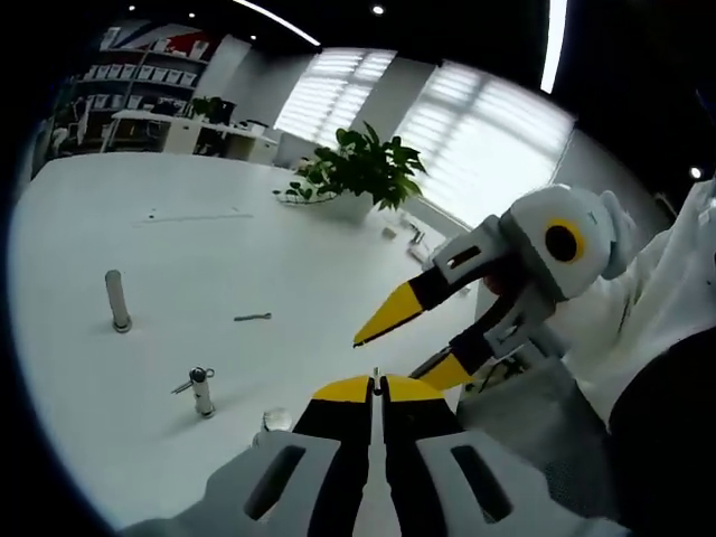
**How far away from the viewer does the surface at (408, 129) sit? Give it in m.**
roughly 2.362 m

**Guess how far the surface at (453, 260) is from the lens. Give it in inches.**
roughly 5.8 in

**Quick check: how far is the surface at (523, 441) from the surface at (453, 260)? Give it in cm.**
roughly 23.8 cm

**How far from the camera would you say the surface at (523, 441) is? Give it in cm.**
roughly 18.1 cm

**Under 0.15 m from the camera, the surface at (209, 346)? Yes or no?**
no

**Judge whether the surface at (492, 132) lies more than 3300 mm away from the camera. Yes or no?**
no

